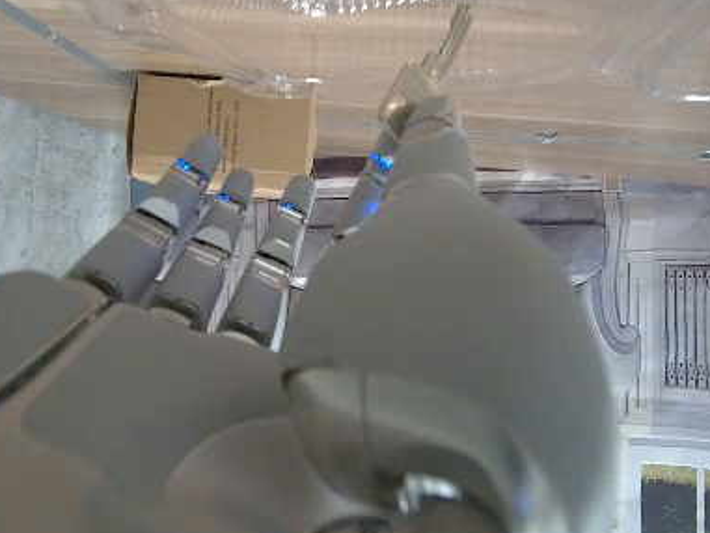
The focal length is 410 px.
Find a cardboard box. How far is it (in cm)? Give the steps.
Pixel: (263, 129)
Endpoints: (130, 124), (313, 149)
Size in pixels = sqrt((313 - 130)^2 + (149 - 124)^2) = 185 px
True size: about 15.5 cm
Depth = focal length * true size / size in pixels = 410 * 15.5 / 185 = 34.4 cm
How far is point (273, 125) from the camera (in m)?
0.352
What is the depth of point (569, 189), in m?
0.707
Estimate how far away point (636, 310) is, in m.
0.696
